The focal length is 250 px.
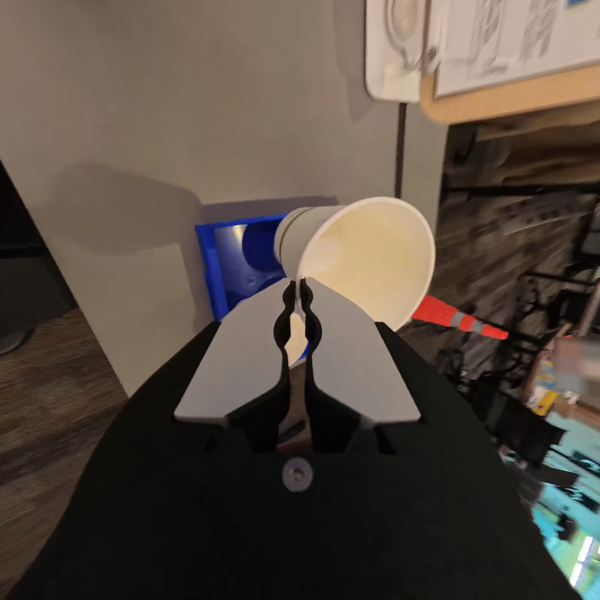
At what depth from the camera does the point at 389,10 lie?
0.400 m

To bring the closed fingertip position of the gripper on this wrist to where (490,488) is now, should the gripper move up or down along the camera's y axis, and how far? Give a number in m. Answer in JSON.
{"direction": "down", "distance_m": 0.048}

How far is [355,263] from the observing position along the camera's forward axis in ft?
0.607

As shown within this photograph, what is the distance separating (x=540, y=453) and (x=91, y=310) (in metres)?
3.009

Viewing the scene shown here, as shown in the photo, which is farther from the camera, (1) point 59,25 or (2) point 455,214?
(2) point 455,214

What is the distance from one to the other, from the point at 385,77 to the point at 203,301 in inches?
19.37

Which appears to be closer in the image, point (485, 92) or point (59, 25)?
point (59, 25)

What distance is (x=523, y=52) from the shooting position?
297mm

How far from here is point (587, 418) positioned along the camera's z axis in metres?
4.101

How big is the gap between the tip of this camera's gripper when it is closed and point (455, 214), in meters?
2.420

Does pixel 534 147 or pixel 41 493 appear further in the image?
pixel 534 147

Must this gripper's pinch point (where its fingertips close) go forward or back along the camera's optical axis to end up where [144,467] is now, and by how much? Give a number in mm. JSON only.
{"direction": "back", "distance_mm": 90}

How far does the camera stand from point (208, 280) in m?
0.340

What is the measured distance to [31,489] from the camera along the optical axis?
0.967 metres

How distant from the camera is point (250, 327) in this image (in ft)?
0.302

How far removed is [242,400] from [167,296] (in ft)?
1.084

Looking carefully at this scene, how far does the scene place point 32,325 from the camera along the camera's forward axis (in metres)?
0.307

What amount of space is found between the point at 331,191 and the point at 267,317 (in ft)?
1.360

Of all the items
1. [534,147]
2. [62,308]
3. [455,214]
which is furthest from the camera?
[455,214]

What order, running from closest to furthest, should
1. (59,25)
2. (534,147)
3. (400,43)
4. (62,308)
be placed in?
(59,25), (62,308), (400,43), (534,147)

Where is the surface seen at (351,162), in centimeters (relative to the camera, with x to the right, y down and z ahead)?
(9.3, -25.0, 45.7)

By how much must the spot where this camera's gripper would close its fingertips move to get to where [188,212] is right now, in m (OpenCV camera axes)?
(-0.147, -0.107, 0.190)

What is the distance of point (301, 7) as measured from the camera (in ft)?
1.100

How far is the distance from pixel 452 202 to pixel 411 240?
228.6cm

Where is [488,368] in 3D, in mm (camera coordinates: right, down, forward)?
(2948, 1066, 3929)

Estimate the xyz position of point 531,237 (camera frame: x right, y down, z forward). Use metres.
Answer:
(3.027, -0.813, 3.298)

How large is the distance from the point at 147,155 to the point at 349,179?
324mm
